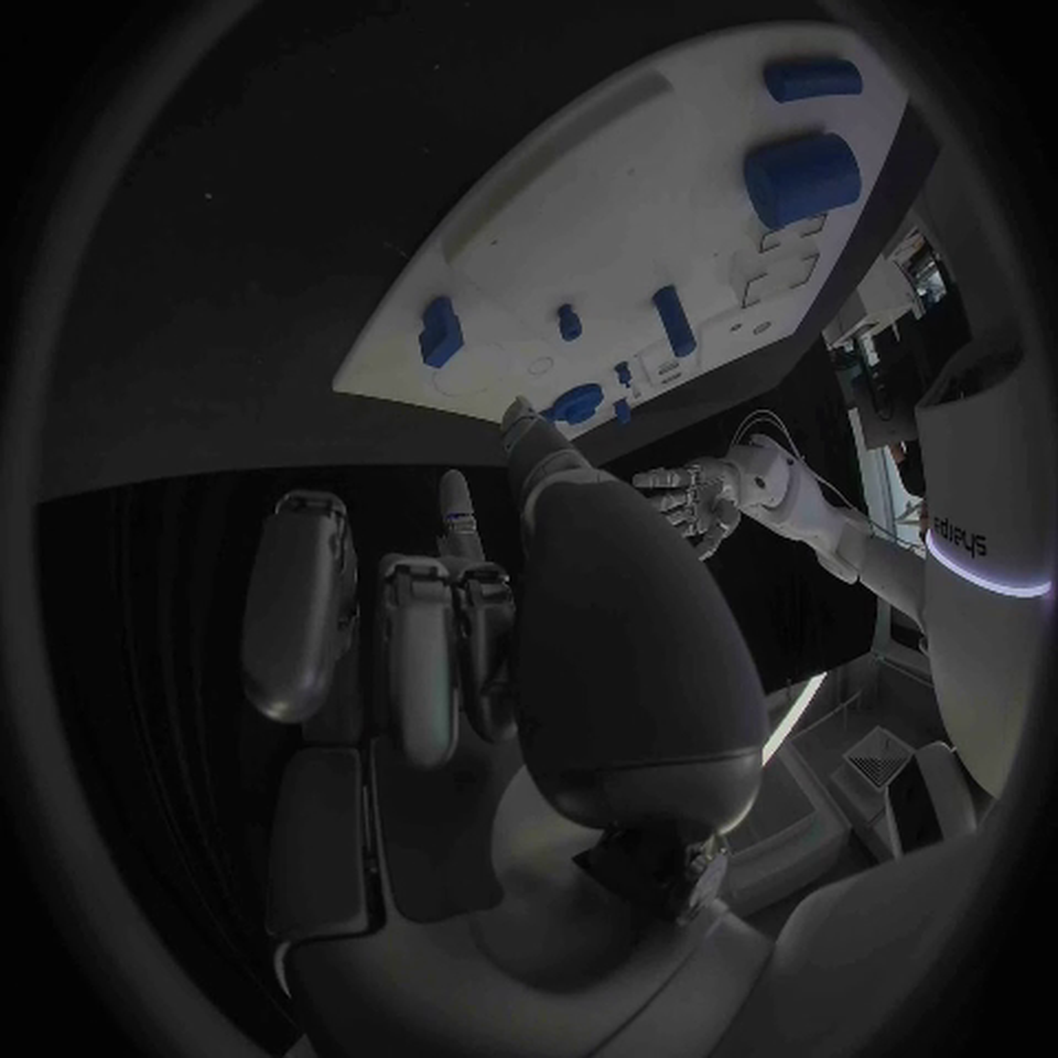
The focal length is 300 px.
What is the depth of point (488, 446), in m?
0.40
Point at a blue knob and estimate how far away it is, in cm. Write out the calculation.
Location: (441, 336)
Edges: (440, 296), (440, 366)
Span in the image = 366 - 296 = 70 px
Actual span ~ 3.2 cm
Depth = focal length * actual span / span in the image = 300 * 3.2 / 70 = 13.7 cm
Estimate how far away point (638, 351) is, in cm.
26.3
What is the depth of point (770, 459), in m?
0.36
